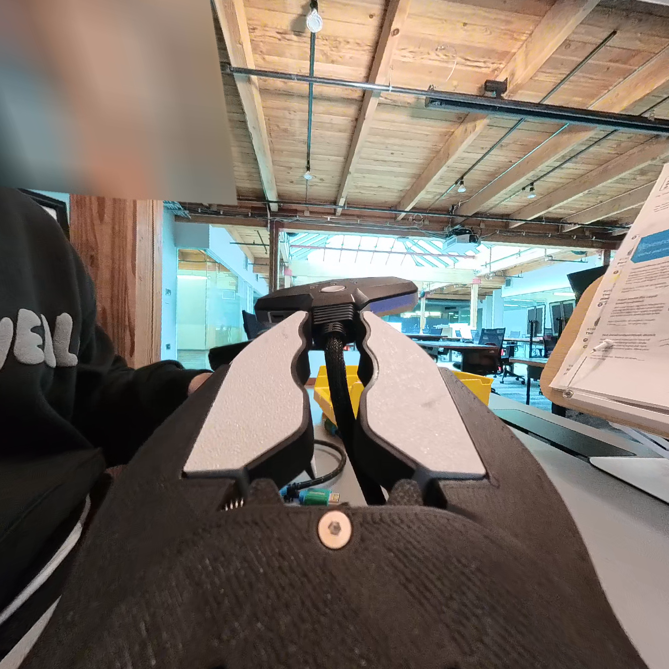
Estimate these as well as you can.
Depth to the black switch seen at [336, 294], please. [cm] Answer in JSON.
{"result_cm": 15.5}
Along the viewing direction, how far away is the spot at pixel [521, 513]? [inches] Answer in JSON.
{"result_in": 2.2}
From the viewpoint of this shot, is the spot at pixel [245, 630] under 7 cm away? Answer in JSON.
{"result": true}
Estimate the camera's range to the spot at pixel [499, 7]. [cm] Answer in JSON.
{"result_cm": 217.9}
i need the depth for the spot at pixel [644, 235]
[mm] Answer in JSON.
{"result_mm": 425}
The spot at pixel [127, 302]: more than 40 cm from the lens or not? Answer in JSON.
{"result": true}
